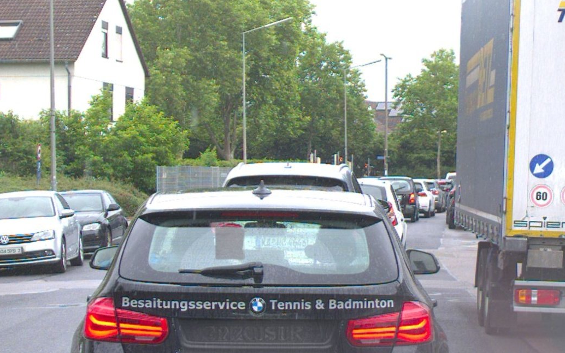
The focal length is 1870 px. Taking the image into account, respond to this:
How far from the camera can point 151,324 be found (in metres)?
8.02

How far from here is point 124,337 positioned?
8.10m

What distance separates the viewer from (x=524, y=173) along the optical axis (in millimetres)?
15267

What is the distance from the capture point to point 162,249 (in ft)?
26.7

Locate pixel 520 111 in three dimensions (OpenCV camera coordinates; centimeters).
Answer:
(194, -53, 1531)

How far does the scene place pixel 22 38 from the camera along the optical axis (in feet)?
260

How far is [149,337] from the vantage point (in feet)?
26.2

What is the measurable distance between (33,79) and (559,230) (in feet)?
211

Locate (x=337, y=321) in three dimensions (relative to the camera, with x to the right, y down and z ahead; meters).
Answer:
(0.23, 0.61, 7.94)

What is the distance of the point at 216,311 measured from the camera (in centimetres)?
800

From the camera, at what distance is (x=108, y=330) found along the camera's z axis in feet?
26.8

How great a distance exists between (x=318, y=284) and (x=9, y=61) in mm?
70686

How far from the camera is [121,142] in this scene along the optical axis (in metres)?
72.3

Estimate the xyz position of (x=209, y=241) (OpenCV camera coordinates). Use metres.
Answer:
(-0.38, 0.34, 9.76)

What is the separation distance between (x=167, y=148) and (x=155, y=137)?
0.99 m

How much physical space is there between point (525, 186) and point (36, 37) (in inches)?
2582

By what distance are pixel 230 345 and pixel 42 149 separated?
62432mm
